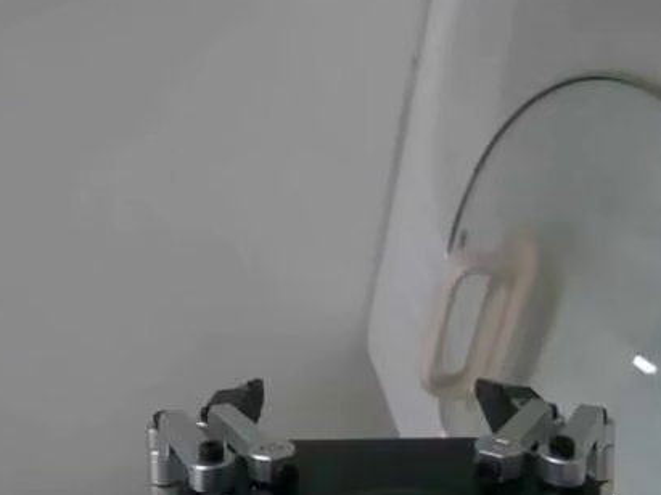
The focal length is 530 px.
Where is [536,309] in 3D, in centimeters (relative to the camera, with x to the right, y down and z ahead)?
(12.5, 3.8, 31.7)

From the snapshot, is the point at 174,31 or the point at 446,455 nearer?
the point at 446,455

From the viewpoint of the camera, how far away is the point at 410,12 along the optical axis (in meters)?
0.571

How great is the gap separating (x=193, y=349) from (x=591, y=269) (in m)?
0.521

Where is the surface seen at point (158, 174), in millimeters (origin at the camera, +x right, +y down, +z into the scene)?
(-189, -80, 589)

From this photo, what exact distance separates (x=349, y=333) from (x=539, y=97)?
1.437 feet

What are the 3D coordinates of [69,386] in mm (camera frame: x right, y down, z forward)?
(-328, 175, 663)

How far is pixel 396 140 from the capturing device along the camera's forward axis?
62.0cm

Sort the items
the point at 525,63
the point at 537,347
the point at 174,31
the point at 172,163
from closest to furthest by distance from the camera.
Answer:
the point at 537,347 < the point at 525,63 < the point at 174,31 < the point at 172,163

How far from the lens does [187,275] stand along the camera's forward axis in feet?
2.086

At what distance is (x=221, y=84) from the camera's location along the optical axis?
1.859ft

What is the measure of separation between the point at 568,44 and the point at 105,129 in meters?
0.454

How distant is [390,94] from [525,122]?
0.273m

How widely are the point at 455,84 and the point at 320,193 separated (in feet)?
0.701

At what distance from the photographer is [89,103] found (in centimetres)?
55.2

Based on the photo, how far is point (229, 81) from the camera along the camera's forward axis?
567 millimetres

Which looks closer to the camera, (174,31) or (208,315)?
(174,31)

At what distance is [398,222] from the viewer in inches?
23.58

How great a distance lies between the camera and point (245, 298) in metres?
0.659

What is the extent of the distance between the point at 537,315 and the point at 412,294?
217mm

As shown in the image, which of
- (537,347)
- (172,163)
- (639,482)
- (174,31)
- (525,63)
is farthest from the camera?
(172,163)

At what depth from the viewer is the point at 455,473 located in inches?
6.07

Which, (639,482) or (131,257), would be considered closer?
(639,482)
